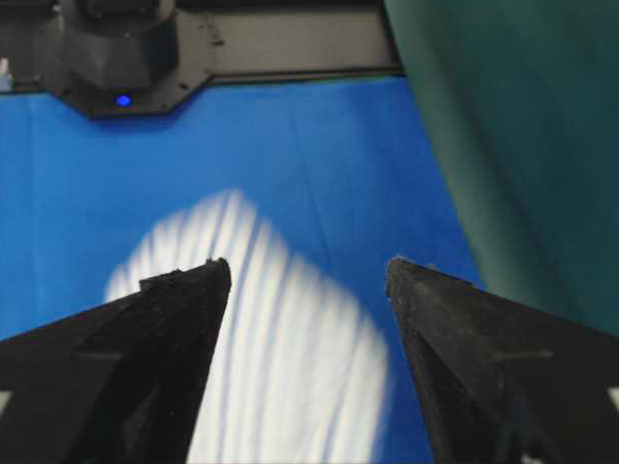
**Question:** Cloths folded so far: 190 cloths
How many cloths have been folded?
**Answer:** 190 cloths have been folded so far.

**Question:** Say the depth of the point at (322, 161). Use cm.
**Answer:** 68.9

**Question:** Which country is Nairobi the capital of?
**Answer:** Nairobi is the capital of Kenya.

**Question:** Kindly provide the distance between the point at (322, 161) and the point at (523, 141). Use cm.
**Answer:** 21.1

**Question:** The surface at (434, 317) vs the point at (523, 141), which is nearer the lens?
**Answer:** surface at (434, 317)

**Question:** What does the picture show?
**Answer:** Two dark gripper fingers reach over a crumpled, pale striped cloth on a blue surface, with dark equipment behind it and a dark green area on the right.

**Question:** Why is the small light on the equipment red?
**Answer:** The small light on the equipment is blue, not red.

